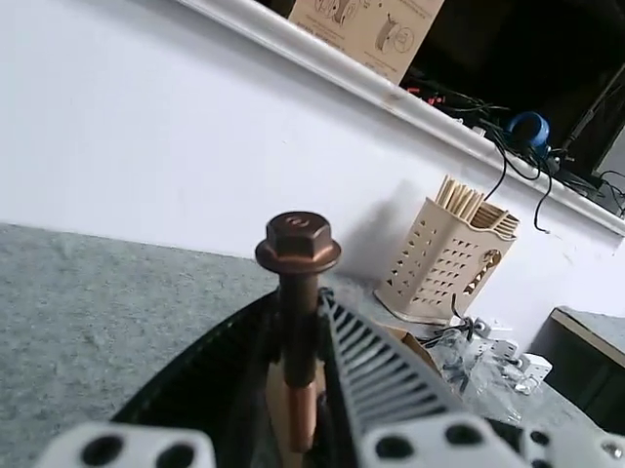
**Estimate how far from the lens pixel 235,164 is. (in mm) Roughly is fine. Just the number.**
479

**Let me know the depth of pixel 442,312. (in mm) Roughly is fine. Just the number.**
628

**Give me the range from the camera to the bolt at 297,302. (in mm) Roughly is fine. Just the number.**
111

